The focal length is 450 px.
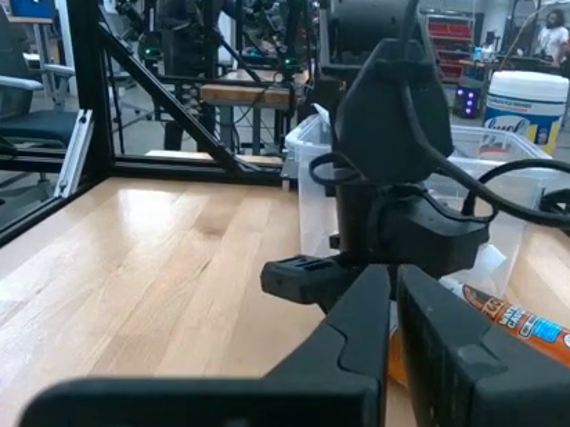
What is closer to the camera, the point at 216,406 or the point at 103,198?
the point at 216,406

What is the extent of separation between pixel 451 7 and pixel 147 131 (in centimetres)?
400.0

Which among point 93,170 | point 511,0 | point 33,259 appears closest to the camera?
point 33,259

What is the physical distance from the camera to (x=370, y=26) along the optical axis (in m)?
0.296

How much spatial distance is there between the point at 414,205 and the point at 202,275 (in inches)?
10.17

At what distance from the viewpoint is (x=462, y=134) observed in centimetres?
57.2

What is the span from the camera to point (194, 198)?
699 mm

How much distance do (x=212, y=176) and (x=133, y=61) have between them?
0.690ft

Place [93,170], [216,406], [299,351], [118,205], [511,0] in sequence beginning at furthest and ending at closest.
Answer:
[511,0] > [93,170] > [118,205] > [299,351] > [216,406]

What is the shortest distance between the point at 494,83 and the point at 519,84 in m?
0.036

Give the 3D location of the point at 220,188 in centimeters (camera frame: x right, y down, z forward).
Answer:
(-10.1, -4.0, 74.1)

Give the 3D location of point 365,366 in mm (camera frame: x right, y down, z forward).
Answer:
(11, 21, 60)

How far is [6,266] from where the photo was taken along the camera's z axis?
502 mm

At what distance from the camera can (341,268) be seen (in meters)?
0.308

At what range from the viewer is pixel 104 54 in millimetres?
735

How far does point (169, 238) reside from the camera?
22.42 inches

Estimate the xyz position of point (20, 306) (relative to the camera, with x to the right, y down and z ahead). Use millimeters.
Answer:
(-235, 83, 430)

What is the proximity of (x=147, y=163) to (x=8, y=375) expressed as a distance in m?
0.488

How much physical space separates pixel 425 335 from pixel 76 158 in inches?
28.73

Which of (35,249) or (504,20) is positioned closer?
(35,249)

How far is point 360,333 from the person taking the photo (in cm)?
6.9

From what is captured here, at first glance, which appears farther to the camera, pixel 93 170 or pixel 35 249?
pixel 93 170

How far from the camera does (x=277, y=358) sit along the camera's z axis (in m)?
0.359
